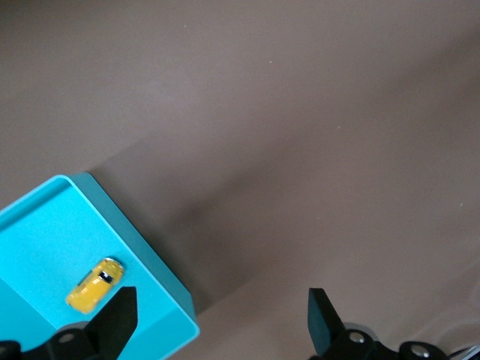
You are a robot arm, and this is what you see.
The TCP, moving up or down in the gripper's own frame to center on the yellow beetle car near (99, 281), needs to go 13 cm down.
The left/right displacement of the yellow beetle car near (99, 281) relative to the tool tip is 23 cm left.
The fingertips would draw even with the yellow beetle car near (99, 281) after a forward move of 31 cm.
